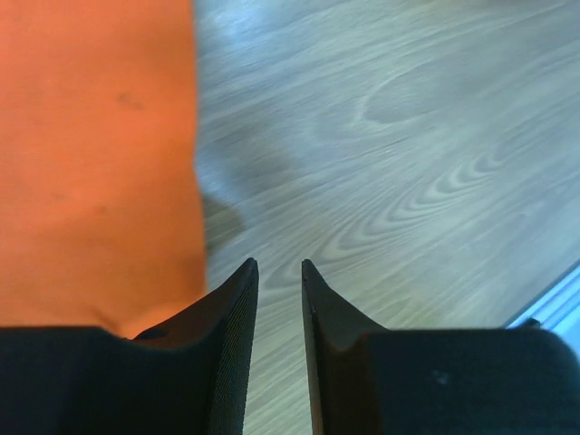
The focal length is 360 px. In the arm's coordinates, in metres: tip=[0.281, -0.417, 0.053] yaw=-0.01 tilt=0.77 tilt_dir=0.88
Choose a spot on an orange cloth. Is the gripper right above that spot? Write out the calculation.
Orange cloth: pixel (101, 224)
Where the gripper would land: (242, 241)
Offset right in the picture ≈ -0.061 m
Offset up in the picture ≈ 0.019 m
Picture right, in the arm's axes = (cos(yaw), sin(yaw)) = (cos(-0.01), sin(-0.01)) = (1.000, -0.010)
Picture up, in the arm's axes = (-sin(yaw), cos(yaw)) = (0.010, 1.000)
Move = offset right * picture right + offset up * picture up = -0.061 * (1.000, -0.010) + 0.019 * (0.010, 1.000) = (-0.061, 0.020) m
Target = tip + move = (0.281, -0.417) + (-0.061, 0.020) = (0.220, -0.397) m
Length of the move = sqrt((-0.061)^2 + 0.020^2) = 0.064 m
Lined up (within 0.02 m)? 0.064 >= 0.02, so no
